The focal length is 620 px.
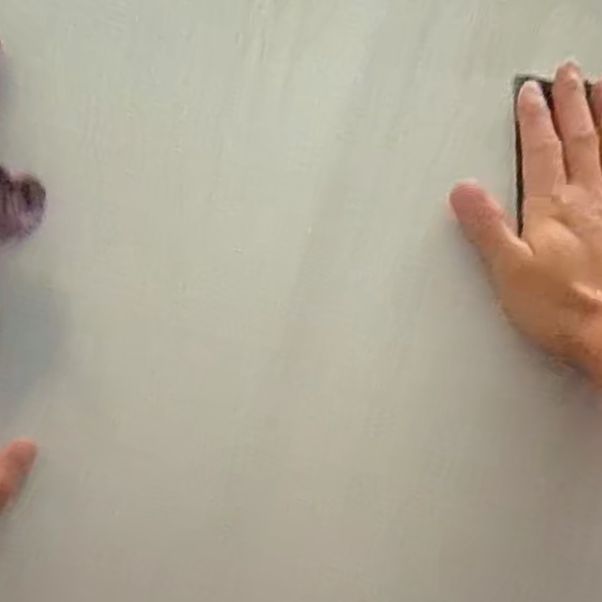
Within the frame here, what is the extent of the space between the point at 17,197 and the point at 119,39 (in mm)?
123

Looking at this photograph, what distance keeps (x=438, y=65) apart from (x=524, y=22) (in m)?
0.063

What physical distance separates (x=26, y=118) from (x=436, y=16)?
0.256 m

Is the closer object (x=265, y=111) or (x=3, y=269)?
(x=3, y=269)

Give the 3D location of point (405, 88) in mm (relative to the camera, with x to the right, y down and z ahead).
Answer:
(60, -123, 421)

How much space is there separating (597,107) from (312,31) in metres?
0.174

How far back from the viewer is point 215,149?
394 mm

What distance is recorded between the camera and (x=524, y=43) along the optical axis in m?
0.440

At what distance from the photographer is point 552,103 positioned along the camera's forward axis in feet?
1.354

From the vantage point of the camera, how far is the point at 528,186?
0.395 m

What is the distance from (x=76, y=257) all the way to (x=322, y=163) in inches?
6.22

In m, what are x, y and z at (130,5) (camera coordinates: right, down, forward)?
(-0.107, -0.175, 0.415)

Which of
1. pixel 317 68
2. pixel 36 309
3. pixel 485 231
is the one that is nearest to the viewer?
pixel 36 309

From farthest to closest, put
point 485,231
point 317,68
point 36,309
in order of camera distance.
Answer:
point 317,68
point 485,231
point 36,309

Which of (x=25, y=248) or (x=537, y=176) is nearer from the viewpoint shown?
(x=25, y=248)

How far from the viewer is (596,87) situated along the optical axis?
42.1 centimetres

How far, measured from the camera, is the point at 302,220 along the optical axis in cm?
38.9

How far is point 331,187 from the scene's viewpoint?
1.307 feet

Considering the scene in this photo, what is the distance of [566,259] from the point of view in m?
0.356

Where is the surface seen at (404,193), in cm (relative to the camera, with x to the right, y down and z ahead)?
(6.0, -6.0, 40.3)

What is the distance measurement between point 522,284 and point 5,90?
31.3 cm

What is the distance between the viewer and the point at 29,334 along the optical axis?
1.088 feet

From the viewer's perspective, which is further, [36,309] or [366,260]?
[366,260]
